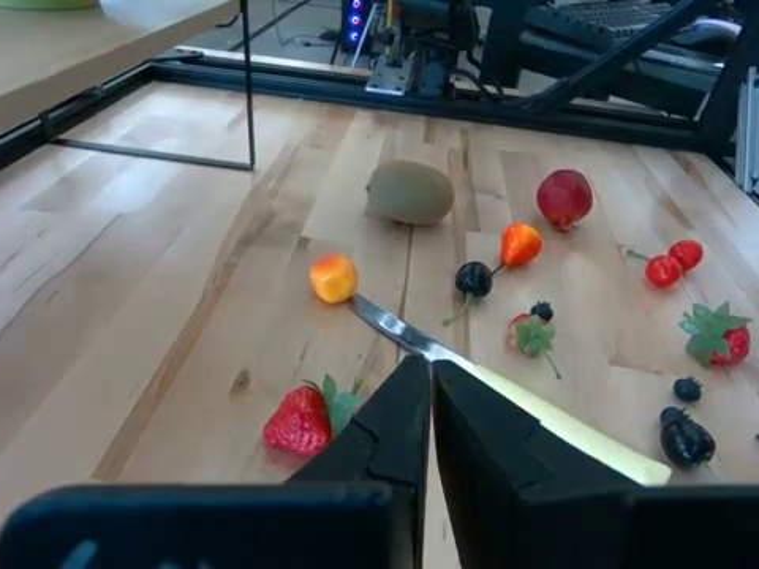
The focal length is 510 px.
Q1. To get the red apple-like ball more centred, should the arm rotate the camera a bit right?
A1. Yes.

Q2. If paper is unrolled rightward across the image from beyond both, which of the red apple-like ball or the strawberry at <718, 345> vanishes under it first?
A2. The red apple-like ball.

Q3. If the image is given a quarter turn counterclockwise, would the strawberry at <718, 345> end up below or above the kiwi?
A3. Above.

